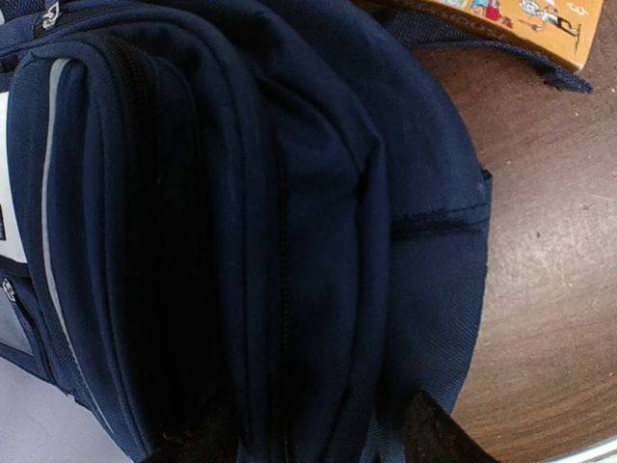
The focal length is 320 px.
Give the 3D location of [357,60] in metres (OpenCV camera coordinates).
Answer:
(0.013, -0.057, 0.090)

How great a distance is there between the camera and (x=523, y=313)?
0.405ft

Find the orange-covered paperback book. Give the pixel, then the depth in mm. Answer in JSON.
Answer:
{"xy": [511, 19], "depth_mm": 76}

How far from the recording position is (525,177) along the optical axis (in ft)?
0.357

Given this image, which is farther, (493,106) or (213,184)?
(493,106)

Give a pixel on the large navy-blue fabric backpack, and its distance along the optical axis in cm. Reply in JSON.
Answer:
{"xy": [241, 241], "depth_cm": 7.7}

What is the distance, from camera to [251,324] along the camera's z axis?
0.255 ft

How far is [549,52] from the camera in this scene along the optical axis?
76 mm

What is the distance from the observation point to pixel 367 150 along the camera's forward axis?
0.090 m

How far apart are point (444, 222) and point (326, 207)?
35 millimetres

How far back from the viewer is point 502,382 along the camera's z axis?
0.136 m

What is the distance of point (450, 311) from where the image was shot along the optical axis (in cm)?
8.9

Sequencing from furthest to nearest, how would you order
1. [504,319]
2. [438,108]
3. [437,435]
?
1. [504,319]
2. [438,108]
3. [437,435]

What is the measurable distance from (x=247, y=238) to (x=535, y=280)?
0.393 ft

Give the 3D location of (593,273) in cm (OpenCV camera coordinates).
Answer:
(12.2, 1.4, 10.7)

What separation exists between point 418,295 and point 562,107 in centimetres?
9.6

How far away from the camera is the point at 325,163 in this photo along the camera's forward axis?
0.087 m

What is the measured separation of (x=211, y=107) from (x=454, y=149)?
7.0 cm

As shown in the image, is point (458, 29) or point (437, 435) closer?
point (437, 435)
